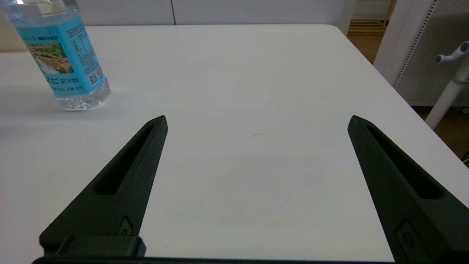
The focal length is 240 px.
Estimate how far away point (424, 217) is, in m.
0.075
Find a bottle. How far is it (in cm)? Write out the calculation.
Pixel: (65, 62)
Endpoints: (36, 63), (86, 31)
Span in the image = sqrt((86 - 36)^2 + (63 - 31)^2) = 59 px
Real span ≈ 7.4 cm
Distance from the camera = focal length * real span / span in the image = 240 * 7.4 / 59 = 30.1 cm
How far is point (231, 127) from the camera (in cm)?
32.5
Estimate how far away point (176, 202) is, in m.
0.252
